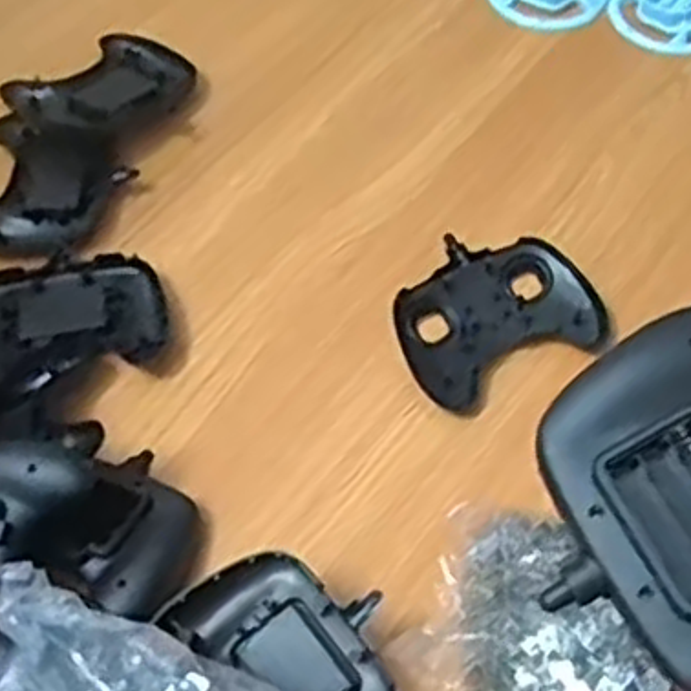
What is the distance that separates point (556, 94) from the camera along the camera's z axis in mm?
737

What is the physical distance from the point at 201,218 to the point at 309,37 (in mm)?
193

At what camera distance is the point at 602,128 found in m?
0.705

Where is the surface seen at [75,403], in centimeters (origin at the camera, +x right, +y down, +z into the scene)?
(-15.4, 3.4, 67.2)

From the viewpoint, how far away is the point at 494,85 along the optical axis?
2.456ft

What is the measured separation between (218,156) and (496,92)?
0.204 metres

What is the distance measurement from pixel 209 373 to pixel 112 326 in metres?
0.066

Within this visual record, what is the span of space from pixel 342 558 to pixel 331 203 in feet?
0.795

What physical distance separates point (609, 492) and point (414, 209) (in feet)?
1.323

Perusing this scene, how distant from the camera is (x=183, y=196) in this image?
0.778m

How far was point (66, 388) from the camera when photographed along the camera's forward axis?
67.9cm

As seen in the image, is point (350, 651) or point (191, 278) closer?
point (350, 651)

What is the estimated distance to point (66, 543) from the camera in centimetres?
59.6

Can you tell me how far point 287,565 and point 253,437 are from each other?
12.0 cm

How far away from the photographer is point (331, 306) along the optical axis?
705 mm

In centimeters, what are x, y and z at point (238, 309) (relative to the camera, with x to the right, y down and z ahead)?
(-6.5, -2.2, 71.6)

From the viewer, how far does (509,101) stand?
0.731 meters

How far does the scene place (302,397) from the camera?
2.227ft

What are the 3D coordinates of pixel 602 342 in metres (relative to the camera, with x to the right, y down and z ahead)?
(0.159, -0.002, 0.663)

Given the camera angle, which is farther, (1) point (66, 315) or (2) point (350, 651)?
(1) point (66, 315)
